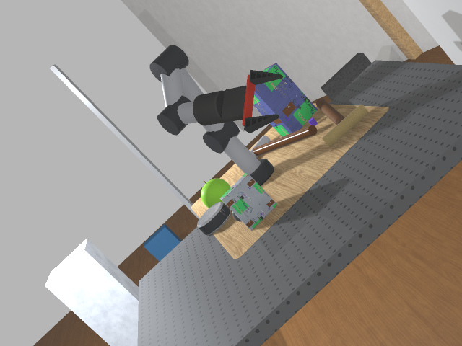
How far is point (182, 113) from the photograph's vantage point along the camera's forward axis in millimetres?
1475

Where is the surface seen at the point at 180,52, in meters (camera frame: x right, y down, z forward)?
(-0.112, -0.270, 1.525)

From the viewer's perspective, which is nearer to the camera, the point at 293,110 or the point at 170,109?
the point at 170,109

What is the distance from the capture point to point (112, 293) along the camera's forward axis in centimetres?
280.9

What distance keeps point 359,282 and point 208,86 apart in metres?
4.057

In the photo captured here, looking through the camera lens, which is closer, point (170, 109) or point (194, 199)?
point (170, 109)

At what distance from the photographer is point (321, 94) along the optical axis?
5.508 m

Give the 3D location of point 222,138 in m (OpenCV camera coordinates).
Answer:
(-0.019, -0.082, 1.600)

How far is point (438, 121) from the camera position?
115.4cm

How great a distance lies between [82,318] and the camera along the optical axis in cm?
281.2

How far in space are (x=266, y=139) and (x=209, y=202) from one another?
11.38 inches

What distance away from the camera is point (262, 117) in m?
1.353

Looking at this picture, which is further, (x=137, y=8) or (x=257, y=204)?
(x=137, y=8)

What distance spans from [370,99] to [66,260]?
5.767 ft

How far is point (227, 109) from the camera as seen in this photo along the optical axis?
1.407 meters

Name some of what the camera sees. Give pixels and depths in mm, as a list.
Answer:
- can [214, 218]: 1602 mm

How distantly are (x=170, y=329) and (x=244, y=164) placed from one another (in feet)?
1.541

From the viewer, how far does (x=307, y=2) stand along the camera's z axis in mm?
4823
